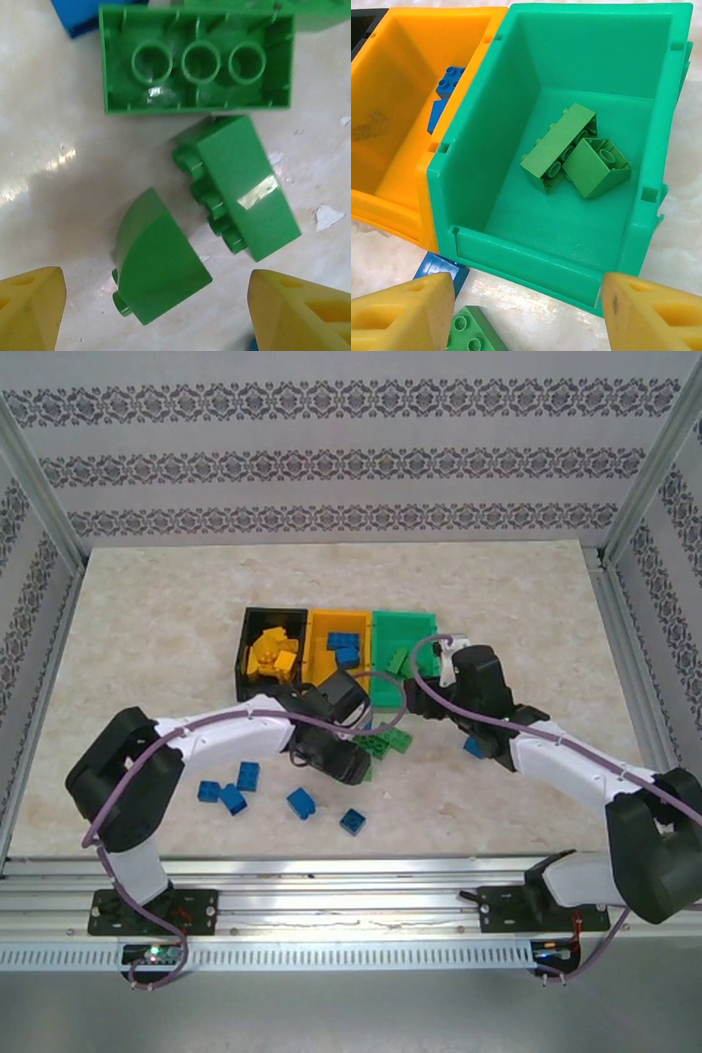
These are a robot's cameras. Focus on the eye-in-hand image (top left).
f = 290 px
Still short of the long green lego near <196, 66> after the jaws advance 3 cm straight ahead? True or false?
Answer: true
In order to align with the long green lego near <196, 66>, should the arm translate left or right?
Answer: right
How far from the camera would you say the curved green lego near <159, 266> is? No need to be exact.
Answer: around 10 cm
Find how much the long green lego near <196, 66> is above or below the end effector axis, per the wrist camera. No need to be exact.
Answer: up 6 cm
